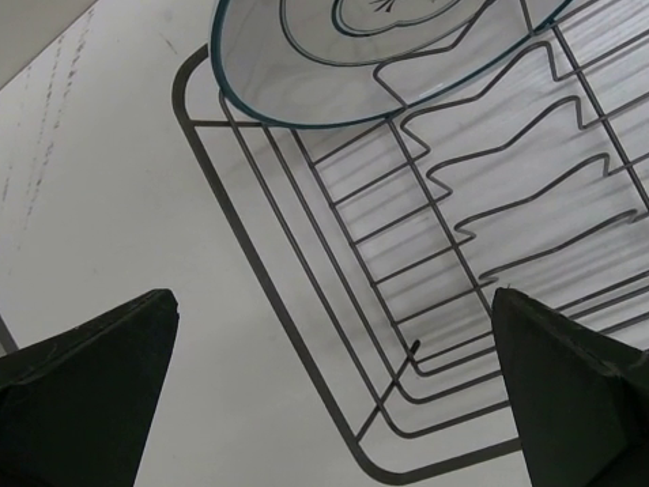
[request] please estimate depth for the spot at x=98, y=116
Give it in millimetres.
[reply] 442 mm
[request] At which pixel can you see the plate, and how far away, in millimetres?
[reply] x=415, y=3, 263 mm
